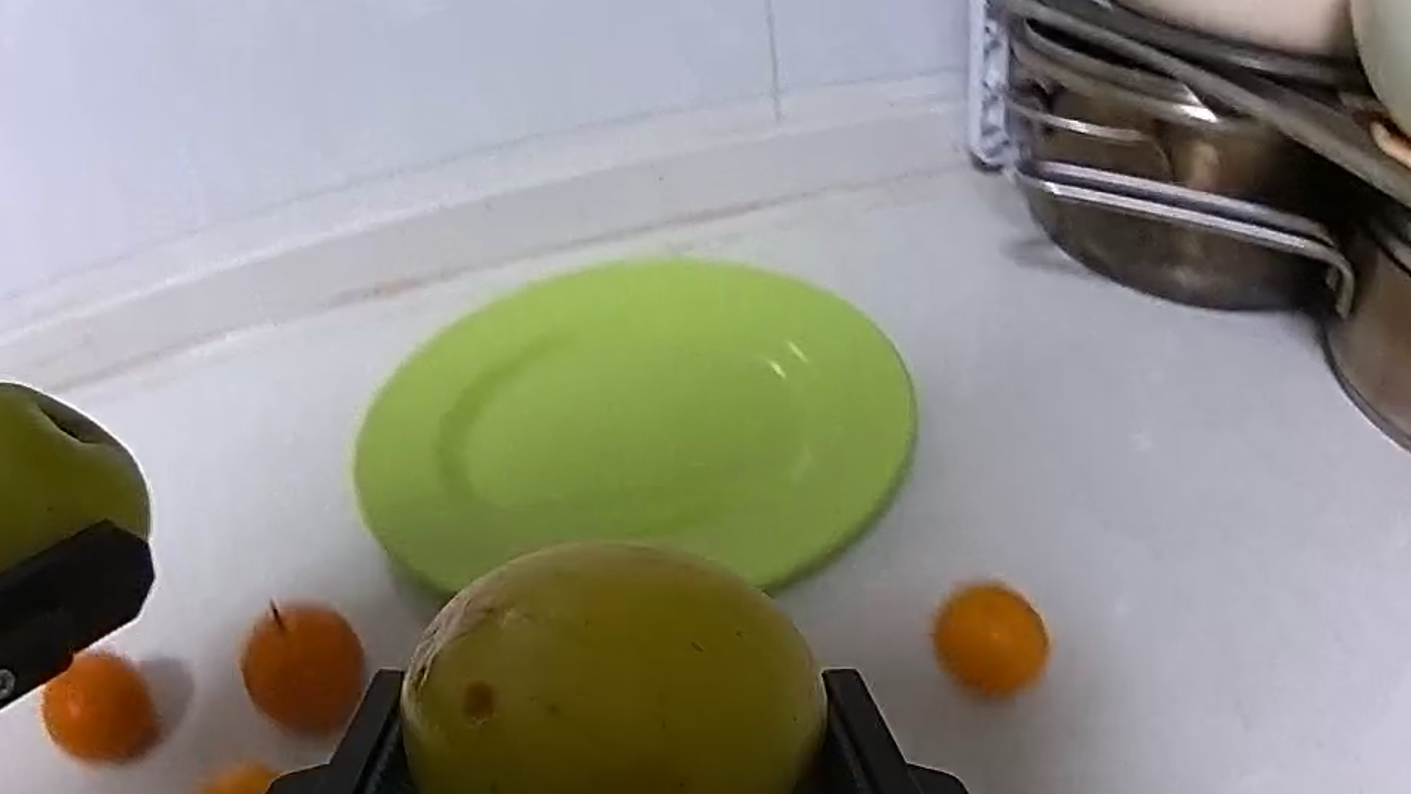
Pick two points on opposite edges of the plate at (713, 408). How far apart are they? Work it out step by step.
Real size ~ 21.8 cm
Edge pixels: (361, 430), (915, 420)
Apparent size = sqrt((915 - 361)**2 + (430 - 420)**2) = 554 px
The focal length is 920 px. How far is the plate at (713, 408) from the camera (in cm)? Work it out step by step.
Distance = focal length * real size / apparent size = 920 * 21.8 / 554 = 36.2 cm
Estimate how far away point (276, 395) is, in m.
0.439
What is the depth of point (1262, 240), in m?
0.316
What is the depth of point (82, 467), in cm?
13.9
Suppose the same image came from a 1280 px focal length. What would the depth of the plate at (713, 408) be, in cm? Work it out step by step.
Distance = focal length * real size / apparent size = 1280 * 21.8 / 554 = 50.4 cm
